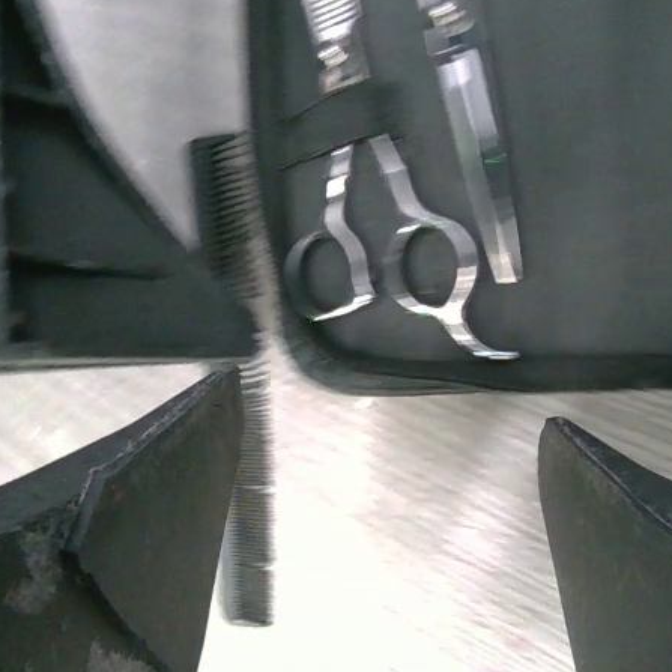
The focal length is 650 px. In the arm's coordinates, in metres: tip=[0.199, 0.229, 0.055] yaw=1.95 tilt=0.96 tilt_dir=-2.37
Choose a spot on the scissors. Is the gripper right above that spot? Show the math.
Scissors: at (336, 27)
Where the gripper would land: (457, 408)
Gap right in the image ≈ -0.032 m
Gap up in the image ≈ 0.110 m
Image right, in the arm's axes = (cos(yaw), sin(yaw)) = (cos(1.95), sin(1.95)) = (-0.370, 0.929)
Image up, in the arm's axes = (-sin(yaw), cos(yaw)) = (-0.929, -0.370)
Move = gap right × image right + gap up × image up = -0.032 × (-0.370, 0.929) + 0.110 × (-0.929, -0.370) = (-0.090, -0.070) m
New position = tip + move = (0.199, 0.229) + (-0.090, -0.070) = (0.109, 0.159) m
Length of the move = √((-0.090)² + (-0.070)²) = 0.114 m
Lined up (within 0.02 m)? 0.114 ≥ 0.02, so no
